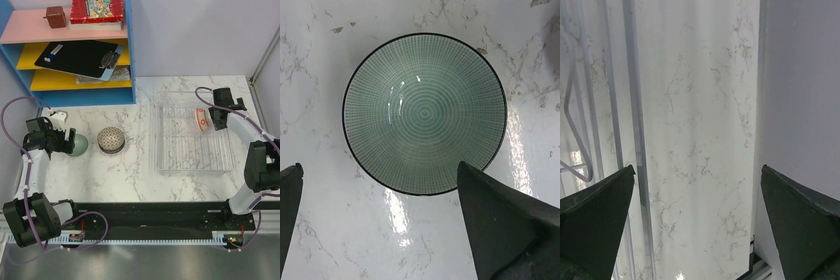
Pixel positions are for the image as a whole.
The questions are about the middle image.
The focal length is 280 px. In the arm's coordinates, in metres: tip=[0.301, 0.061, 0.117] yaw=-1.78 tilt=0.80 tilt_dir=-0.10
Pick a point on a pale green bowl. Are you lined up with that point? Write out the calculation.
Pale green bowl: at (424, 113)
Going straight down, the gripper lands at: (391, 150)
Error right in the image ≈ 0.028 m
Error up in the image ≈ 0.029 m
Image right, in the arm's axes = (cos(yaw), sin(yaw)) = (cos(-1.78), sin(-1.78)) = (-0.208, -0.978)
Image up, in the arm's axes = (-sin(yaw), cos(yaw)) = (0.978, -0.208)
Move = error right × image right + error up × image up = 0.028 × (-0.208, -0.978) + 0.029 × (0.978, -0.208) = (0.023, -0.033) m
Target = tip + move = (0.301, 0.061) + (0.023, -0.033) = (0.324, 0.028) m
Distance to move = √(0.023² + (-0.033)²) = 0.040 m
Lined up (within 0.02 m)? 0.040 ≥ 0.02, so no
